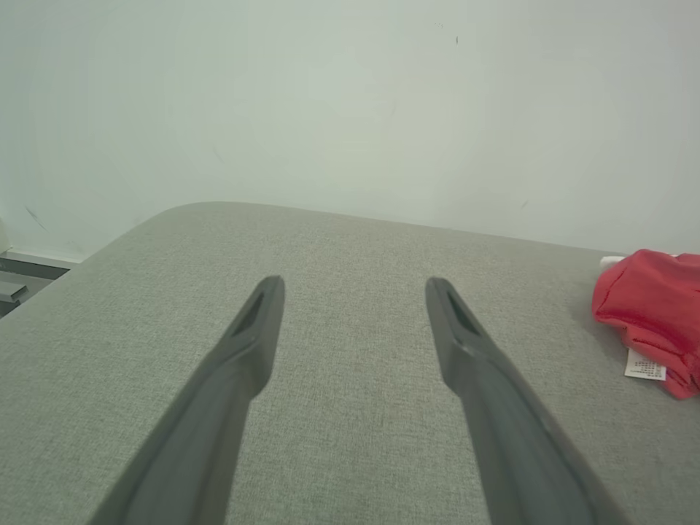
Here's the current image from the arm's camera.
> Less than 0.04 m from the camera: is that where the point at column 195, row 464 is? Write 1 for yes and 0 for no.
0
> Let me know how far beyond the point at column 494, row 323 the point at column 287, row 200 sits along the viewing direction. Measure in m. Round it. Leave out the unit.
0.40
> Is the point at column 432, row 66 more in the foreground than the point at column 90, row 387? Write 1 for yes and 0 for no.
0
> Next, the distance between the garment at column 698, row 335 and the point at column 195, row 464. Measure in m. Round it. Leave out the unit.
0.34
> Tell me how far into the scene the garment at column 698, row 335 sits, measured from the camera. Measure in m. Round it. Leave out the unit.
0.25
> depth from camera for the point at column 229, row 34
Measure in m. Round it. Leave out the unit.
0.58
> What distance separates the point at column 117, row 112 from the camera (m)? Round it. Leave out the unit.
0.65
